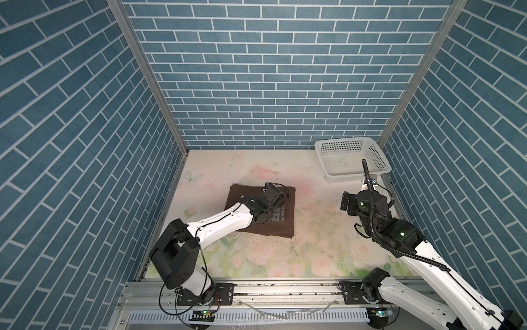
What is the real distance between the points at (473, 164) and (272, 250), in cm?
78.2
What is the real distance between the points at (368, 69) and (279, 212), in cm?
73.9
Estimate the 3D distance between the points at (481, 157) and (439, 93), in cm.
31.9
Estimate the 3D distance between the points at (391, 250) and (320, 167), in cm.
58.1
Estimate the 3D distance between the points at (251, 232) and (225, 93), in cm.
66.7
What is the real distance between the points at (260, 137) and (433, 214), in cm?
90.7
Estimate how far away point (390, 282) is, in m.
0.634
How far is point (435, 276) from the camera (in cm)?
44.0
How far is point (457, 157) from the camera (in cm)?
72.8
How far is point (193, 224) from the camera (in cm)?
47.7
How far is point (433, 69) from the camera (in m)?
0.847
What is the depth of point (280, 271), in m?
0.809
